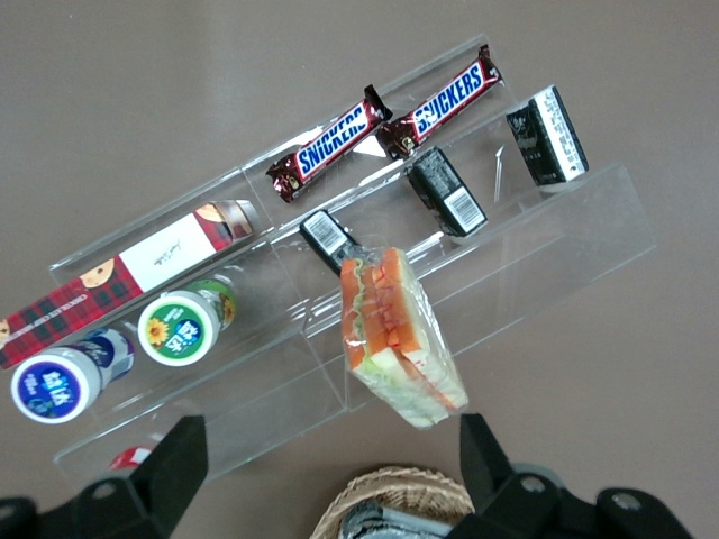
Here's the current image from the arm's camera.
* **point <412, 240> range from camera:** 48.4 cm
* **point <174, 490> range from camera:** 11.7 cm
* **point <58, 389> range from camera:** 31.9 cm
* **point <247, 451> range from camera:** 36.1 cm
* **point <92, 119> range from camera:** 45.8 cm
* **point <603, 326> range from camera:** 50.8 cm
